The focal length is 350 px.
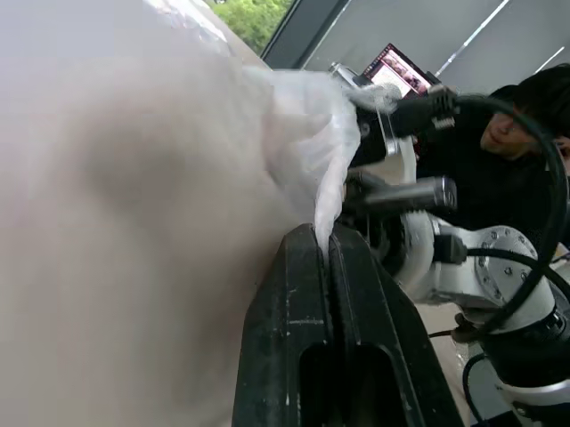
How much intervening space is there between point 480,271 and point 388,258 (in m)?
0.087

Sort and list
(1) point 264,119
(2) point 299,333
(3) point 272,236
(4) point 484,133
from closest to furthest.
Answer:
(2) point 299,333 < (3) point 272,236 < (1) point 264,119 < (4) point 484,133

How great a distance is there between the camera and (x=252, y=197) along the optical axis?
0.096 meters

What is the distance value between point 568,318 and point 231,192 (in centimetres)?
24.4

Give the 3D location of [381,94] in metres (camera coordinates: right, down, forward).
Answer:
(0.045, -0.056, 0.163)

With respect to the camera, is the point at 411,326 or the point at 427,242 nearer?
the point at 411,326

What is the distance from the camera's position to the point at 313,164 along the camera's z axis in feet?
0.365

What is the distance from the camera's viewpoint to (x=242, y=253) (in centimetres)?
8.6

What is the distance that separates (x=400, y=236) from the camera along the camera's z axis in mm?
162

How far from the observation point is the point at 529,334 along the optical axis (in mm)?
223

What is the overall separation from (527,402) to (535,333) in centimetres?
5.6

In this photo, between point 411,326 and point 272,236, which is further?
point 272,236

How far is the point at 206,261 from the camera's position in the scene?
0.082m

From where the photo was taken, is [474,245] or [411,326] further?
[474,245]

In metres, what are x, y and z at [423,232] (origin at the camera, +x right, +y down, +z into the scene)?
(0.067, 0.009, 0.170)

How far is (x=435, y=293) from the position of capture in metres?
0.215

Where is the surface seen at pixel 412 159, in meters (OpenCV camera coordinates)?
(0.066, -0.028, 0.180)

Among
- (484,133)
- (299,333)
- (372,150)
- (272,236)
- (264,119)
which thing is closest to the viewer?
(299,333)

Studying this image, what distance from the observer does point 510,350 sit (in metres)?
0.234

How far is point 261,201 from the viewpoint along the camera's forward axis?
0.095 meters

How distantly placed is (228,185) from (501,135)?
0.992 m

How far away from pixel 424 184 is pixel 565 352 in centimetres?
17.6
